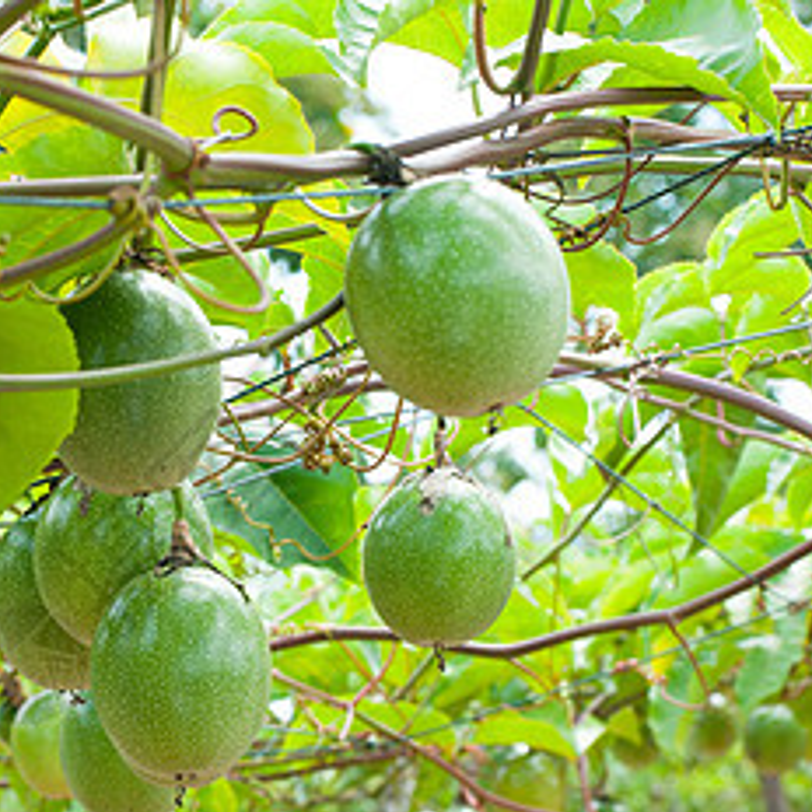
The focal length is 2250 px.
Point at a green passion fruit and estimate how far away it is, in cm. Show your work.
Pixel: (456, 295)
Edge pixels: (411, 187), (505, 404)
Apparent size = √((505 − 411)² + (404 − 187)²) = 236 px
Physical size ≈ 8.0 cm
Depth = focal length × physical size ÷ apparent size = 2250 × 8.0 ÷ 236 = 76.3 cm
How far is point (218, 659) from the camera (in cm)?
85.7
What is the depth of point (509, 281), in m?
0.756
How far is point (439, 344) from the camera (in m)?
0.749
